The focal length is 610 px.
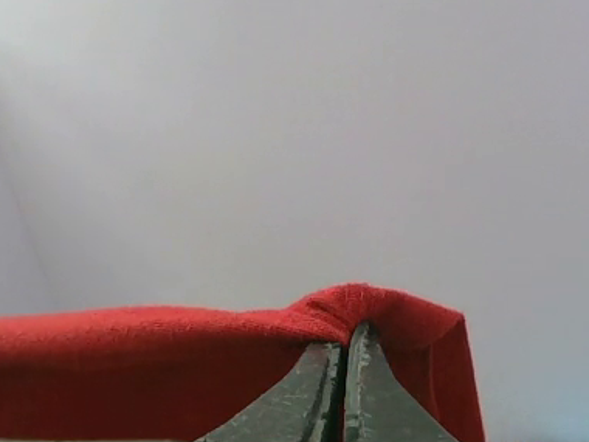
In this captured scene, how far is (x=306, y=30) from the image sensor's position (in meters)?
0.815

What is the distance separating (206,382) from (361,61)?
0.694 meters

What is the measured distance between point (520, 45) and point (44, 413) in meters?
0.692

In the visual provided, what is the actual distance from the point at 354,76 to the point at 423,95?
0.315 feet

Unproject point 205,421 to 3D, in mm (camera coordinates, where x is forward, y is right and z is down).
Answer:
(164, -24, 53)

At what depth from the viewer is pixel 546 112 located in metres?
0.726

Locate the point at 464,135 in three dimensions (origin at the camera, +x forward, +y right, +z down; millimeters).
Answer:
(776, 219, -110)

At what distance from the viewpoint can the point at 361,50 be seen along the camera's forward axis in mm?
794

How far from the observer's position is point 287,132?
34.42 inches

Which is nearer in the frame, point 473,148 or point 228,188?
point 473,148

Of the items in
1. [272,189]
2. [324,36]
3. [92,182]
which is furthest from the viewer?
[92,182]

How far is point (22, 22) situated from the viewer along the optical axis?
99.0 centimetres

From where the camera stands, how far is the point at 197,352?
157 mm

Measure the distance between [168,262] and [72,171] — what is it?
216 mm

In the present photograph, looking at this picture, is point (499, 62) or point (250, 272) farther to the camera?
point (250, 272)

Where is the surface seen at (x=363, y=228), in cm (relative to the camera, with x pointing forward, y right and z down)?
(87.5, 10.0, 1.1)

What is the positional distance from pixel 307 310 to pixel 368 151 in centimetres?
70.8

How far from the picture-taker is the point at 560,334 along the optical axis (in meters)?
0.808

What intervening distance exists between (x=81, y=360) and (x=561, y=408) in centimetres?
85.0

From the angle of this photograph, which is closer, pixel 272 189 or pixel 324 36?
pixel 324 36

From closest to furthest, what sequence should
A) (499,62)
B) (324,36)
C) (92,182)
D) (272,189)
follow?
(499,62)
(324,36)
(272,189)
(92,182)

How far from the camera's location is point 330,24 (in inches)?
31.48

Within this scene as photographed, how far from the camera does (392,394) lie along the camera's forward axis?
3.68 inches
